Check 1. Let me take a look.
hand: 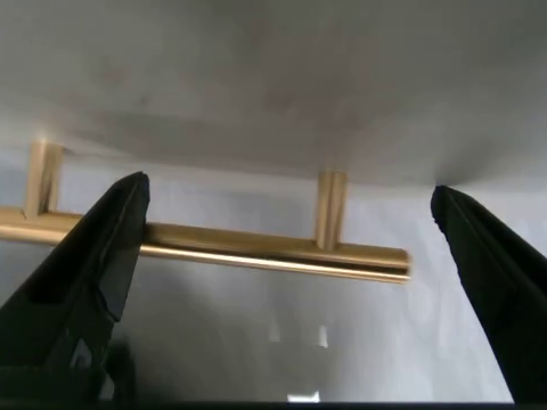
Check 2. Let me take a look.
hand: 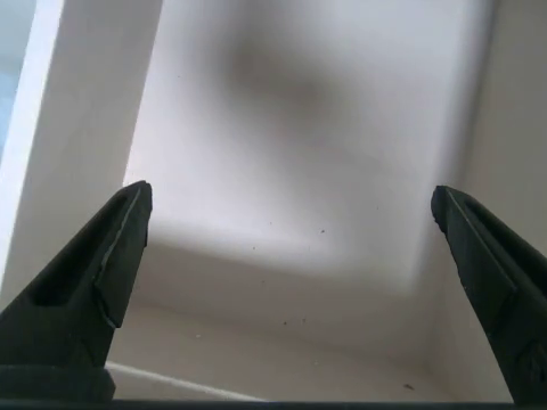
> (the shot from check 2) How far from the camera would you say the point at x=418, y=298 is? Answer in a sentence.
The camera sees the point at x=418, y=298 at a depth of 12.1 inches.
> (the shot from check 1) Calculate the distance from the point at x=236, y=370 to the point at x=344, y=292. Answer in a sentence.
A string stretched from the point at x=236, y=370 to the point at x=344, y=292 would measure 7.0 inches.
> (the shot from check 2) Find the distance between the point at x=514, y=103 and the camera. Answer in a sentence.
From the lens, the point at x=514, y=103 is about 10.0 inches away.
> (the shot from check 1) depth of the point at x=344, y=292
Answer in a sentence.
Looking through the camera, the point at x=344, y=292 is about 18.8 inches away.
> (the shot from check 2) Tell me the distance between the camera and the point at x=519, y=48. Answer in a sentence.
In camera coordinates, the point at x=519, y=48 has a depth of 10.2 inches.
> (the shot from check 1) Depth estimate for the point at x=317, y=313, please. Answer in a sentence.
Looking through the camera, the point at x=317, y=313 is about 18.9 inches away.
